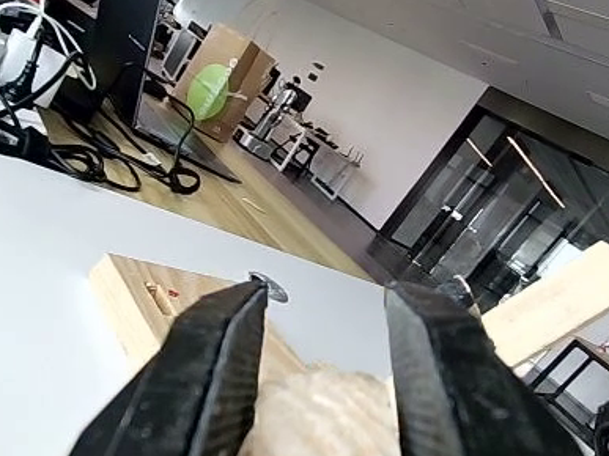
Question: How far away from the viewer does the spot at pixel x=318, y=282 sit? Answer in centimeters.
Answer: 71.6cm.

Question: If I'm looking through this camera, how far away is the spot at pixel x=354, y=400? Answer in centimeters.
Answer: 7.3cm.

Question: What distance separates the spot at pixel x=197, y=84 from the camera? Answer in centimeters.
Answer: 136.9cm.

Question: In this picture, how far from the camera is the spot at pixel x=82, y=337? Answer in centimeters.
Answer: 29.9cm.

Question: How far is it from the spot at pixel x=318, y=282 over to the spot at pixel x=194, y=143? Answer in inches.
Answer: 19.6in.

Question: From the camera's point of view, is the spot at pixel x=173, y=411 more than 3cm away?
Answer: Yes.

